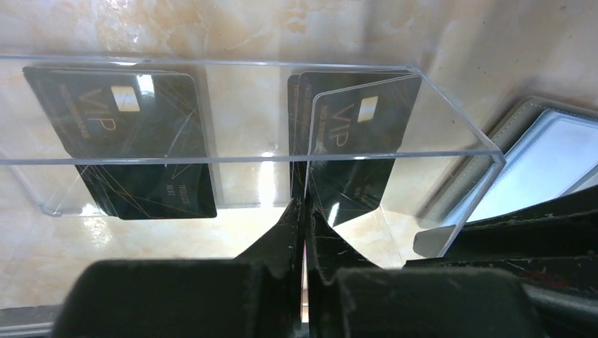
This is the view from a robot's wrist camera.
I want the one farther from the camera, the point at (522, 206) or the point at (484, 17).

The point at (522, 206)

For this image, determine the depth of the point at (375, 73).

5.2 inches

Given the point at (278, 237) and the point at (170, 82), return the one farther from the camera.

The point at (170, 82)

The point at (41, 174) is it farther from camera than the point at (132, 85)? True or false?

True

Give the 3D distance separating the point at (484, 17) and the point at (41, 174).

8.6 inches

